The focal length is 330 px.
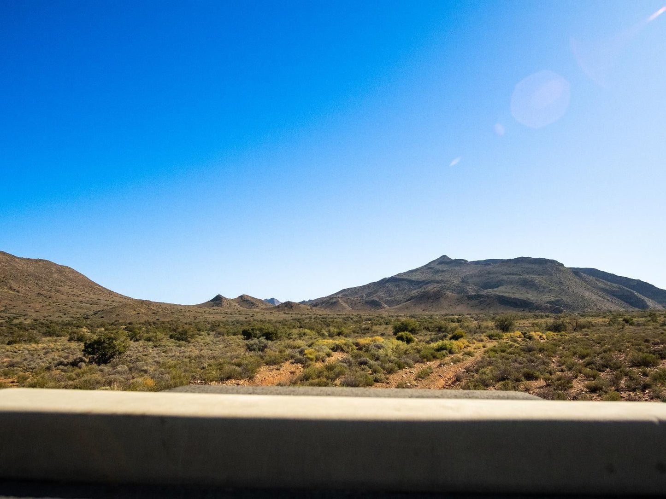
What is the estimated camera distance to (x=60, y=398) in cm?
345

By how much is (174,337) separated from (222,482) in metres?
28.4

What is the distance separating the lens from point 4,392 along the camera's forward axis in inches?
145

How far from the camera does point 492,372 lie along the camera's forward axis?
13.1m

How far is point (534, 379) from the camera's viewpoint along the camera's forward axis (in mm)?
12695

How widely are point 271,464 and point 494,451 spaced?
1991mm

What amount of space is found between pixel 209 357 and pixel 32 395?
1463 centimetres

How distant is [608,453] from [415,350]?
1720 centimetres

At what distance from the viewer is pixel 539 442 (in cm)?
297

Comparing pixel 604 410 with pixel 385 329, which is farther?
pixel 385 329

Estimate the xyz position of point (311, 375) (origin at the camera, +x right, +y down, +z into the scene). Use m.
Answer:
(-0.79, 4.69, 12.41)

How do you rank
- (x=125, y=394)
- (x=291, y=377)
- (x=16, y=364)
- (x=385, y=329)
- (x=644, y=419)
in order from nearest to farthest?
(x=644, y=419), (x=125, y=394), (x=291, y=377), (x=16, y=364), (x=385, y=329)

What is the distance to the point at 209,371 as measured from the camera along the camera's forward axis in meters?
13.3

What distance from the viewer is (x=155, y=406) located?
10.5 ft

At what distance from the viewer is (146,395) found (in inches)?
136

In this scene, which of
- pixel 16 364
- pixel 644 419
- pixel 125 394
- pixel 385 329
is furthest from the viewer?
pixel 385 329

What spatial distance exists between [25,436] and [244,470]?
2.15m

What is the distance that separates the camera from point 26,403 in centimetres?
331

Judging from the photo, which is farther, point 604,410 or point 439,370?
point 439,370

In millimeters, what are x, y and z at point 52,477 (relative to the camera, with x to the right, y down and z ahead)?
(-2694, 2192, 3213)

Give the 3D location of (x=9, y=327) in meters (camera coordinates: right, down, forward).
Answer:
(-34.06, 8.19, 35.28)

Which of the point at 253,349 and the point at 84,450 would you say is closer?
the point at 84,450

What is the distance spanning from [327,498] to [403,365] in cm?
1290
